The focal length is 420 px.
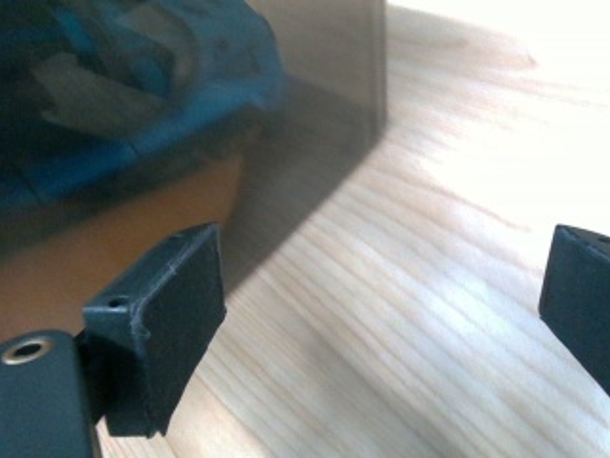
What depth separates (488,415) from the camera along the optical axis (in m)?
0.12

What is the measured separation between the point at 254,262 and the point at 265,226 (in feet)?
0.06

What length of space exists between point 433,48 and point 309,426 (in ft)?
0.67

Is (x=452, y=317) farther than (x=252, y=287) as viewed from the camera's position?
No

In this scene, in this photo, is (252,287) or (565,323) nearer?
(565,323)

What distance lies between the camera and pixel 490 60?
0.691 ft

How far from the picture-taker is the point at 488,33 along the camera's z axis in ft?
0.74

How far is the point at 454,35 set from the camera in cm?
23.1

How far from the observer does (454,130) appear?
0.19 meters

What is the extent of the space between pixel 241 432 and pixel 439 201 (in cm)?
11.2

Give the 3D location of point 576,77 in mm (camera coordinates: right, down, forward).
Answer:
(131, -73, 187)

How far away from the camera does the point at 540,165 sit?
0.537 feet

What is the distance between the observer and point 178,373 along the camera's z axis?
0.254ft

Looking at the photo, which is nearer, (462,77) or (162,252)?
(162,252)

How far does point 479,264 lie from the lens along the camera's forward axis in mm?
146

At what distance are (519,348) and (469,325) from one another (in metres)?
0.02

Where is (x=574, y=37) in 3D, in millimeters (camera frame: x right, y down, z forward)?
(142, -101, 204)
